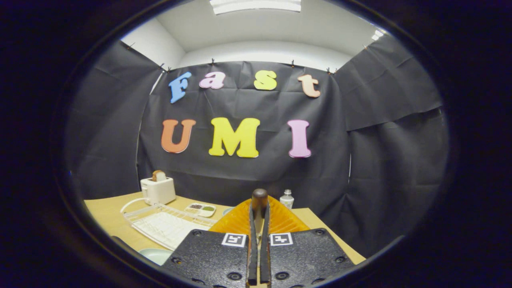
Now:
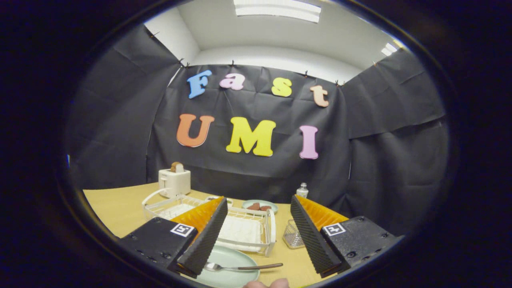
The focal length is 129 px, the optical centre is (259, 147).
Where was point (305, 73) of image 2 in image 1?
[292, 62]
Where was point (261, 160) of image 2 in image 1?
[247, 162]
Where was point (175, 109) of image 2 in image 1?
[158, 116]
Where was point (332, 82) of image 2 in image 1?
[323, 70]
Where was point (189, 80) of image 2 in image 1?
[170, 84]
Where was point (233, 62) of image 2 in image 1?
[212, 60]
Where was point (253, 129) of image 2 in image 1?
[235, 129]
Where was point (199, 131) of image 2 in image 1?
[181, 135]
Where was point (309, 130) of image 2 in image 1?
[299, 124]
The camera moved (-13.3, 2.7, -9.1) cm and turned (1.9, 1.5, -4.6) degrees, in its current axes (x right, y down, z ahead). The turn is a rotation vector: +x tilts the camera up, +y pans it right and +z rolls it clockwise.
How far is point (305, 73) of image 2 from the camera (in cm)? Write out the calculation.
Same point in image 1: (292, 62)
Lens distortion: too large to triangulate
Depth by eye ≈ 113.9 cm
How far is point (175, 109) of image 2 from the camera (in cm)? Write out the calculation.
Same point in image 1: (158, 116)
Lens distortion: too large to triangulate
Depth by eye ≈ 90.5 cm
